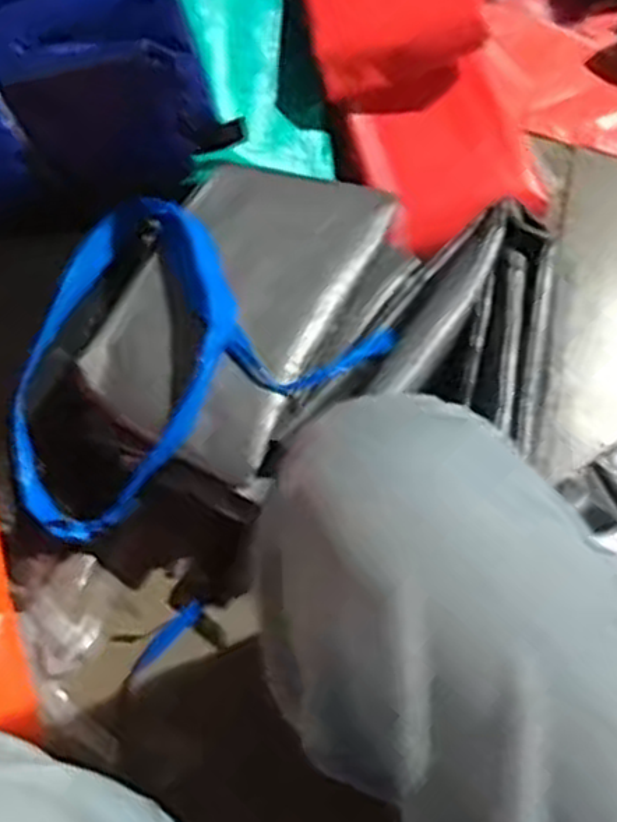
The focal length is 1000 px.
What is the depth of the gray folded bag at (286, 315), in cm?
87.3
